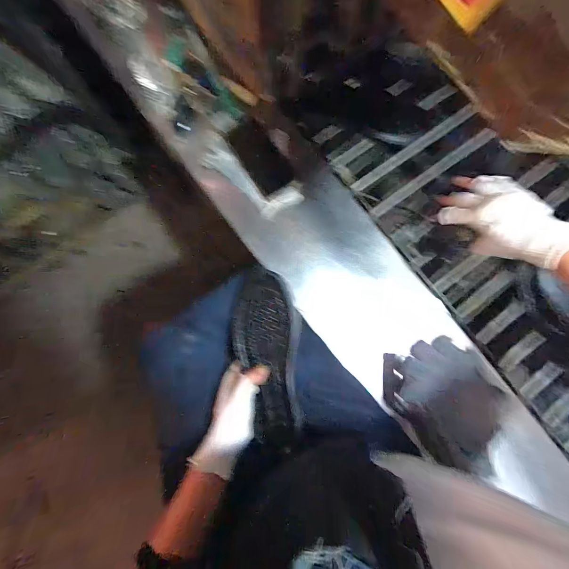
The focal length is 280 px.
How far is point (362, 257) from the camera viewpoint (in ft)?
1.822

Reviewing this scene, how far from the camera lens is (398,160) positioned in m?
0.587

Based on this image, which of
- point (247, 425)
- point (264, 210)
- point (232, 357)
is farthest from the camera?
point (264, 210)

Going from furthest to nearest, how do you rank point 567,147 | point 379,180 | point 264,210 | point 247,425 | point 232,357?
point 379,180 > point 264,210 > point 232,357 > point 247,425 > point 567,147

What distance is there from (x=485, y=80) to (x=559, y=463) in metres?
0.642

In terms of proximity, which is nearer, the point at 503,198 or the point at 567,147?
the point at 567,147

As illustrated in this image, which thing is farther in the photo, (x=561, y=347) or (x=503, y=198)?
(x=561, y=347)

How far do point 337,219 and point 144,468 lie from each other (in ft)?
1.653

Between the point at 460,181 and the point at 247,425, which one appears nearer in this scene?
the point at 247,425

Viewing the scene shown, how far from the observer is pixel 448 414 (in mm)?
487

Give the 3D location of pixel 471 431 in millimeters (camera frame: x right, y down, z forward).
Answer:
(319, 251, 479)

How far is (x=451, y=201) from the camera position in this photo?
0.494 m

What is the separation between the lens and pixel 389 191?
577 millimetres

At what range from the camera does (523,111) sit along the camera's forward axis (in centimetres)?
19.9

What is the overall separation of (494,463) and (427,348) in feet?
0.675

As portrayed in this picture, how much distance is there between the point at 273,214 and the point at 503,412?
54.0cm

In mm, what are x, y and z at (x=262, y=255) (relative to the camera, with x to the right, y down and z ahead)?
(-43, -56, 537)

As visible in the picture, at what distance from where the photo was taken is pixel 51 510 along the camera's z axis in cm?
28.5

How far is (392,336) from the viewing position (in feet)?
1.776

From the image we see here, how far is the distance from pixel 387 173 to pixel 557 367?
0.514 metres

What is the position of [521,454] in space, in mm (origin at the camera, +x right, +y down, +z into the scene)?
(408, 293, 482)

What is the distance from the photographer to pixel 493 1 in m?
0.179

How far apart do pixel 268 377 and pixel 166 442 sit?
17.0 centimetres
